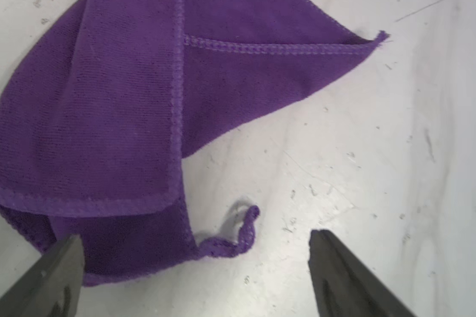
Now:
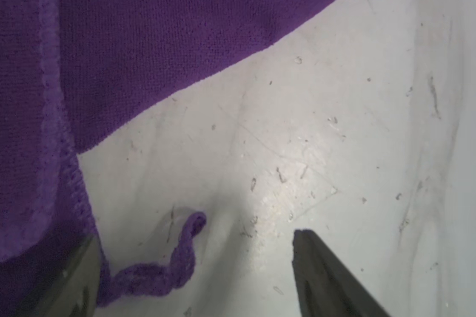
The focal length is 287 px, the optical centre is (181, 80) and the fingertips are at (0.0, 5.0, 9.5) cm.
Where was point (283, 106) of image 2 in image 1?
[314, 141]
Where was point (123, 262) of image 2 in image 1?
[205, 235]
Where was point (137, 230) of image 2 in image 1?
[213, 216]
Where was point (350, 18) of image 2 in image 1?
[363, 82]
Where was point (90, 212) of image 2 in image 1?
[184, 199]
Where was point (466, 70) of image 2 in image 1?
[455, 126]
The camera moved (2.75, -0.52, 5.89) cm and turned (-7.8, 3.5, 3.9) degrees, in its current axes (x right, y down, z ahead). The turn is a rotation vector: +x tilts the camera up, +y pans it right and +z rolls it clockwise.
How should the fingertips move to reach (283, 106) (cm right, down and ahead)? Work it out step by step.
In image 1: (314, 141)
Lens distortion: small, but non-square pixels can throw off triangulation
Depth by eye ≈ 12.3 cm
Right of the camera = (x - centre x) × depth / focal length = (283 - 181) × 12.3 / 287 = 4.4 cm
Down from the camera = (y - centre y) × depth / focal length = (106 - 80) × 12.3 / 287 = 1.1 cm
From the fingertips = (right, down, depth) - fingertips = (4.4, 1.1, 12.3) - (0.0, 5.0, 9.5) = (4.4, -3.9, 2.8) cm
If I closed now, would that point be between the fingertips? no
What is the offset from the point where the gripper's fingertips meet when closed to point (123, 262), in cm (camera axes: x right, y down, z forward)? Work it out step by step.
In image 1: (205, 235)
Lens distortion: small
Corrected for the turn = (205, 235) rotated by (7.8, -3.5, -3.9) degrees = (195, 186)
Parallax in y = 186 - 262 = -76 px
Pixels from centre = 186 - 80 = 106 px
Depth = (focal length × move down - pixels from centre × move ahead) / parallax = (287 × (-0.52) - 106 × 5.89) / (-76) = (-149.24 - 624.34) / (-76) = -773.58 / (-76) = 10.2 cm
Right of the camera ≈ -2.1 cm
Down from the camera ≈ 6.1 cm
From the fingertips = (right, down, depth) - fingertips = (-2.1, 6.1, 10.2) - (0.0, 5.0, 9.5) = (-2.1, 1.1, 0.7) cm
If I closed now, would that point be between the fingertips? maybe
